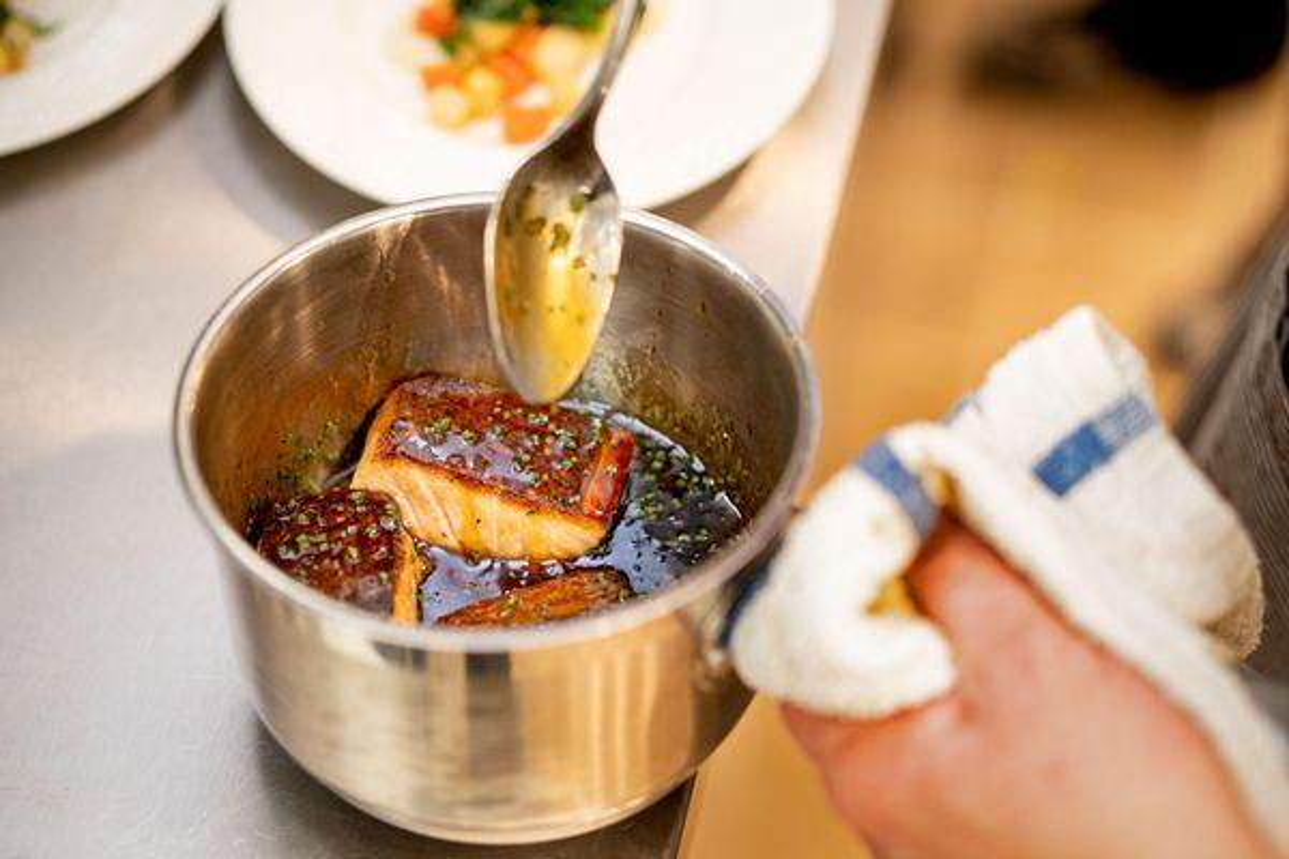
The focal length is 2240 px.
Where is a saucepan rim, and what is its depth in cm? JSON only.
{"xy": [497, 638], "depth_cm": 50.2}
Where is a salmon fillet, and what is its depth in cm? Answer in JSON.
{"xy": [495, 469], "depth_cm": 64.1}
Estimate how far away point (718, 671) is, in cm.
54.4
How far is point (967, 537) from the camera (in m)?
0.539
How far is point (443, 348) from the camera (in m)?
0.673
